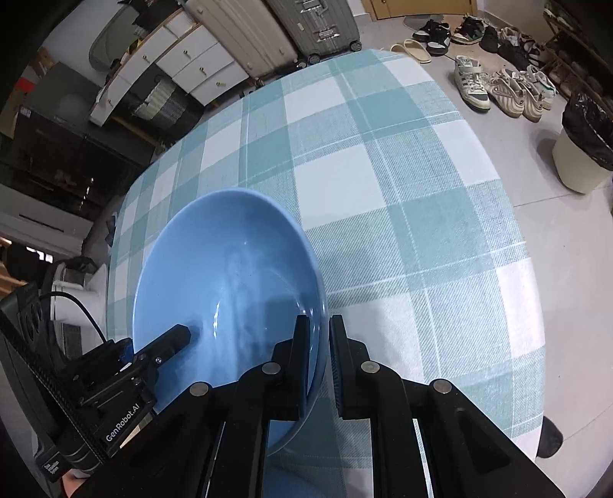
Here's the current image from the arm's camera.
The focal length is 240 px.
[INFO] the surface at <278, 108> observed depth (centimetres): 26.9
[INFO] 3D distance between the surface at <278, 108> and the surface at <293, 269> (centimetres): 24.5
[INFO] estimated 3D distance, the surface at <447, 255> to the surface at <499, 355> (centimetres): 9.0
